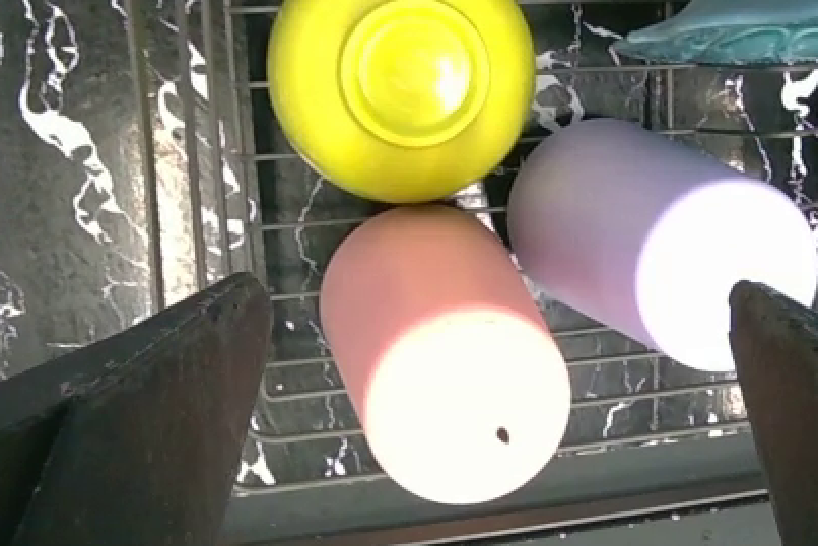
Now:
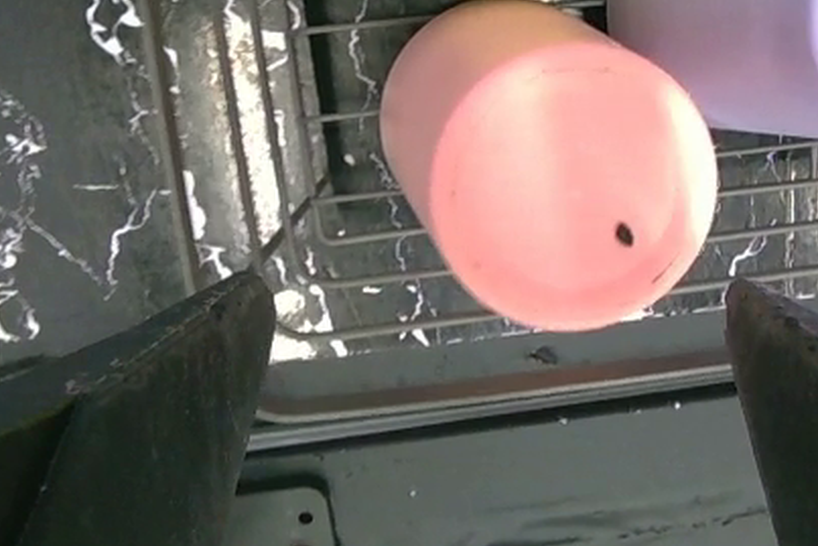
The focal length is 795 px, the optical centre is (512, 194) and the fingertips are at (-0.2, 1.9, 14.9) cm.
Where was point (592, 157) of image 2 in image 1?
[482, 382]
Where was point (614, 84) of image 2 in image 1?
[497, 332]
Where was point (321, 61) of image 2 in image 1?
[271, 246]
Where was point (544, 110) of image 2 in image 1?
[449, 349]
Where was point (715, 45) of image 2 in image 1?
[578, 272]
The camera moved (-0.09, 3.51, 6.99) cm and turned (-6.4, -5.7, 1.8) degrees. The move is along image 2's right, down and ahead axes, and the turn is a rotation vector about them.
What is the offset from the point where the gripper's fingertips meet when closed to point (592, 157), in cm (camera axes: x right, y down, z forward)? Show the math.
In image 1: (482, 382)
Lens distortion: small
Without the rotation = (482, 382) rotated by (6.4, 5.7, -1.8) degrees = (565, 290)
Parallax in y = 290 - 157 = 133 px
Pixels from centre = 290 - 194 = 96 px
Depth = (focal length * move down - pixels from centre * move ahead) / parallax = (795 * 3.51 - 96 * 6.99) / 133 = (2790.45 - 671.04) / 133 = 2119.41 / 133 = 15.9 cm
Right of the camera = (x - centre x) * depth / focal length = (592 - 512) * 15.9 / 795 = 1.6 cm
Down from the camera = (y - centre y) * depth / focal length = (157 - 194) * 15.9 / 795 = -0.7 cm
Offset = (right, down, depth) - fingertips = (1.6, -0.7, 15.9) - (-0.2, 1.9, 14.9) = (1.8, -2.6, 1.0) cm
Between the fingers? no
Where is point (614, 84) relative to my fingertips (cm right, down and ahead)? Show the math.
In image 1: (497, 332)
Lens distortion: small
Without the rotation = (497, 332) rotated by (6.4, 5.7, -1.8) degrees = (579, 241)
Parallax in y = 241 - 84 = 157 px
Pixels from centre = 241 - 194 = 47 px
Depth = (focal length * move down - pixels from centre * move ahead) / parallax = (795 * 3.51 - 47 * 6.99) / 157 = (2790.45 - 328.53) / 157 = 2461.92 / 157 = 15.7 cm
Right of the camera = (x - centre x) * depth / focal length = (614 - 512) * 15.7 / 795 = 2.0 cm
Down from the camera = (y - centre y) * depth / focal length = (84 - 194) * 15.7 / 795 = -2.2 cm
Offset = (right, down, depth) - fingertips = (2.0, -2.2, 15.7) - (-0.2, 1.9, 14.9) = (2.2, -4.1, 0.8) cm
Between the fingers? no
